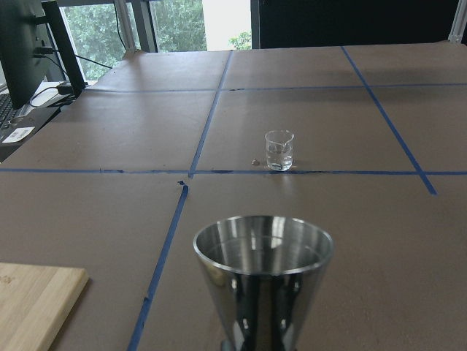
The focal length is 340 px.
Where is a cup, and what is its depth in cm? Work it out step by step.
Pixel: (282, 155)
Edge pixels: (266, 150), (292, 150)
Apparent size = 292 - 266 = 26 px
Physical size ≈ 4.5 cm
Distance from the camera = focal length · physical size / apparent size = 340 · 4.5 / 26 = 58.8 cm
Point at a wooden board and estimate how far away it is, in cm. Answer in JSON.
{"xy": [39, 295], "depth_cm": 39.6}
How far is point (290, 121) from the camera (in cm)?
77.0
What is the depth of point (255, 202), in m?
0.542
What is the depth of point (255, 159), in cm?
64.6
